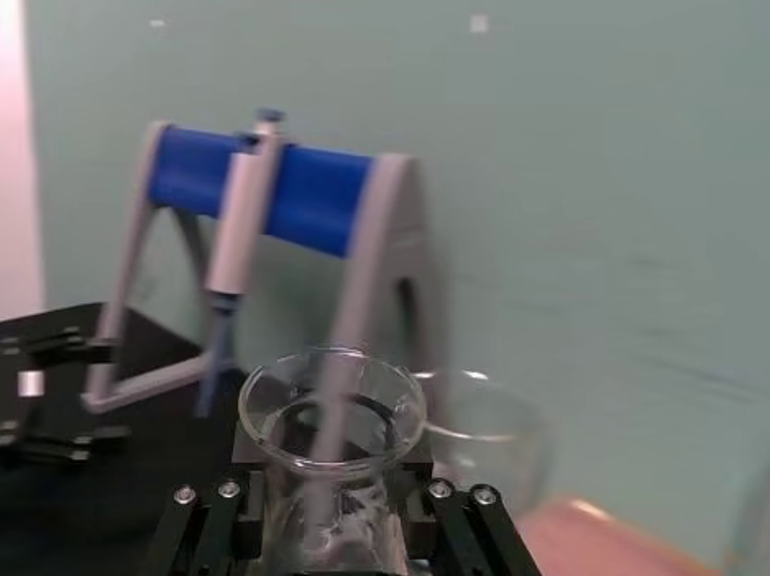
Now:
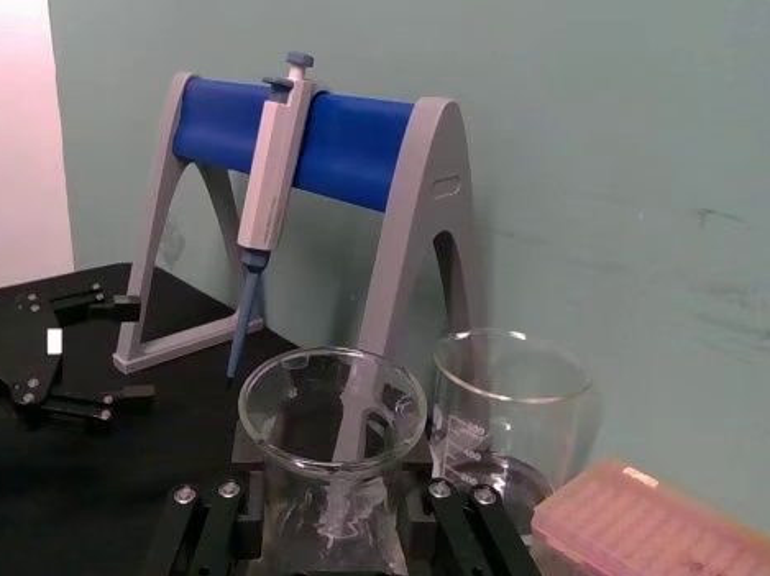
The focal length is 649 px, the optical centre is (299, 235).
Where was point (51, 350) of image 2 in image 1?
[23, 392]
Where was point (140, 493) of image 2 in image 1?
[111, 533]
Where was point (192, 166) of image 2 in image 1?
[165, 211]
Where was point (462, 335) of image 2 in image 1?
[423, 375]
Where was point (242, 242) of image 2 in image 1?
[213, 285]
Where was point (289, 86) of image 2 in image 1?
[260, 139]
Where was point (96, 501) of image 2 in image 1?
[67, 542]
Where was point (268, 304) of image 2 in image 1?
[238, 345]
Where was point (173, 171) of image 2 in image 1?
[147, 215]
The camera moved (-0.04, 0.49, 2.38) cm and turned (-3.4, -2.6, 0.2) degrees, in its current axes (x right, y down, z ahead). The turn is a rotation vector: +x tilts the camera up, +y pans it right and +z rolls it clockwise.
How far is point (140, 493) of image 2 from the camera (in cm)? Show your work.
Match in image 1: (111, 533)
Lens distortion: small
With the camera's turn undone = (111, 533) rotated by (3.4, 2.6, -0.2) degrees = (148, 485)
Shift in x = 148 - 140 = 8 px, too small to triangulate
Depth by eye ≈ 44.2 cm
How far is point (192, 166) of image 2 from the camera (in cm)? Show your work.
Match in image 1: (165, 211)
Lens distortion: small
With the camera's turn undone = (165, 211) rotated by (3.4, 2.6, -0.2) degrees = (195, 173)
Shift in y = 173 - 166 = 7 px, too small to triangulate
Depth by eye ≈ 76.8 cm
